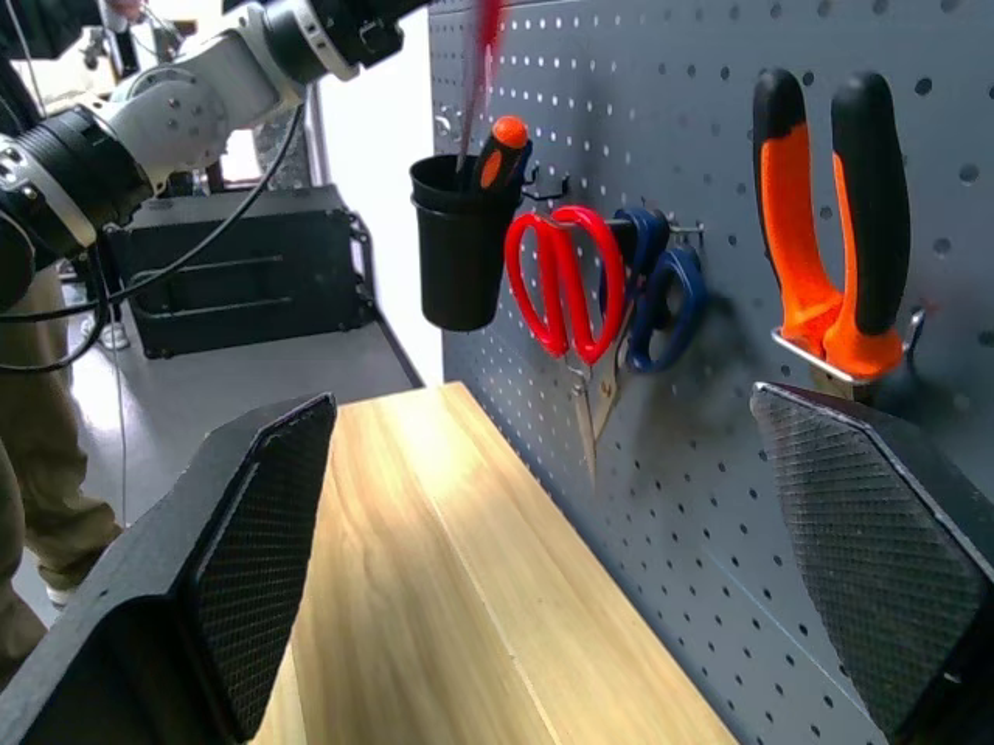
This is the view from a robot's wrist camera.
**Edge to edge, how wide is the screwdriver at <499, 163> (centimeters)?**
2.4

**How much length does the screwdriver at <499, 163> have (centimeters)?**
4.5

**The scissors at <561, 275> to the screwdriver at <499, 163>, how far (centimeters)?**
8.5

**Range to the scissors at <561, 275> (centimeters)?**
33.4

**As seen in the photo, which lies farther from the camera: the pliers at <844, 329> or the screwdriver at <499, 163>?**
screwdriver

